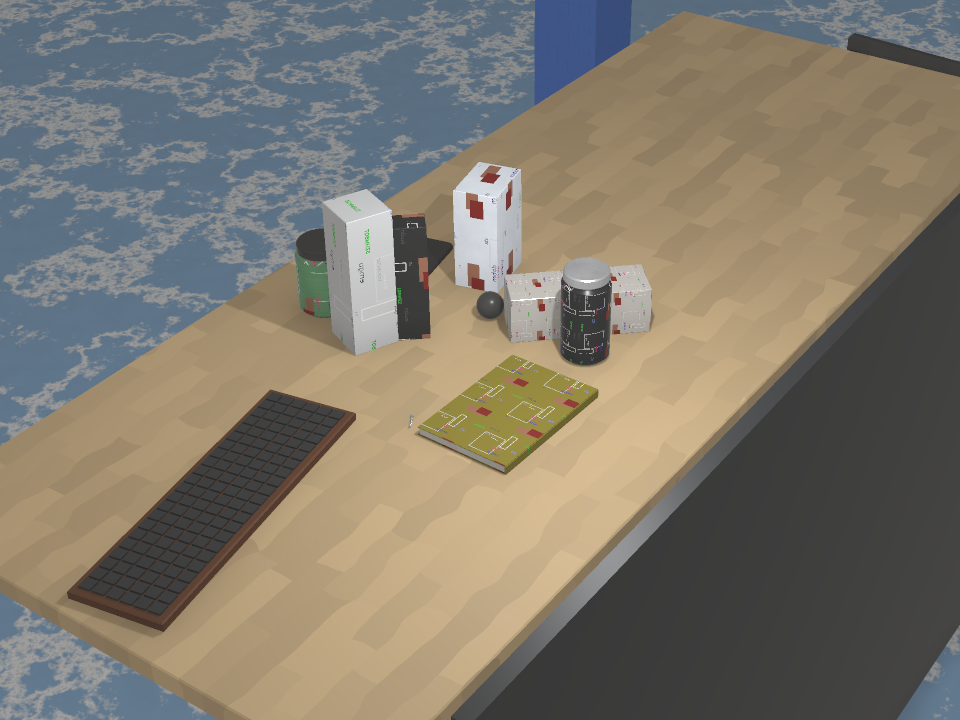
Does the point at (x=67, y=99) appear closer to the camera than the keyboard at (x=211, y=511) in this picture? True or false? False.
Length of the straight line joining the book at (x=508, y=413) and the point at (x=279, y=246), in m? Roughly 2.35 m in a straight line.
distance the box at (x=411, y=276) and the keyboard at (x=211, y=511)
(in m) ~0.46 m
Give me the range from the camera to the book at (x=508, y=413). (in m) Somewhere near 2.07 m.
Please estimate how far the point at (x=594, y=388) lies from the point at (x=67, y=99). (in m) I'd say 3.45 m.
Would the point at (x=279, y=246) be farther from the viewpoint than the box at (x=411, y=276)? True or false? True.
